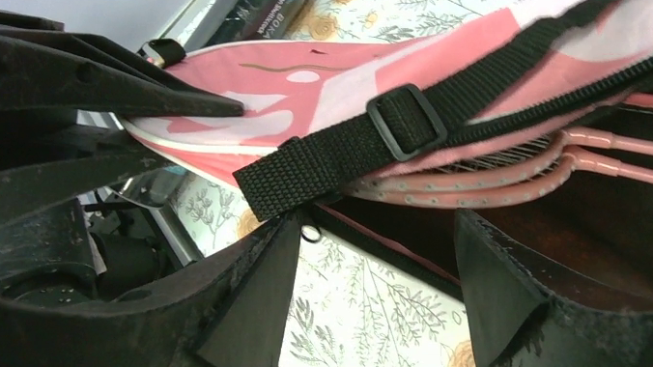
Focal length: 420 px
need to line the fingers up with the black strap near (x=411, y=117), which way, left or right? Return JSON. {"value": "right"}
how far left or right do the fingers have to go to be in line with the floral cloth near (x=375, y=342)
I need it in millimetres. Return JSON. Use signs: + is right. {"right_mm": -1}
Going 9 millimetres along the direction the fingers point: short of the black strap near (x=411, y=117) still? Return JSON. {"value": true}
